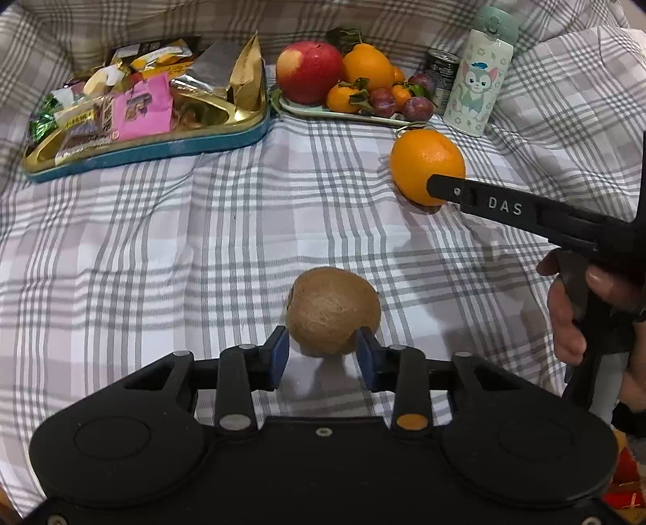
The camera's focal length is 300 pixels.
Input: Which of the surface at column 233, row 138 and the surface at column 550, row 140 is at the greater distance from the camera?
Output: the surface at column 550, row 140
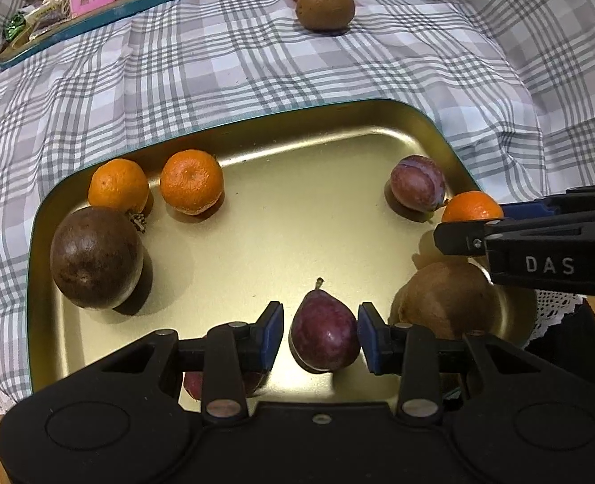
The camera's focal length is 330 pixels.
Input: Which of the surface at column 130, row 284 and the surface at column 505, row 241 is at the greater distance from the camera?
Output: the surface at column 130, row 284
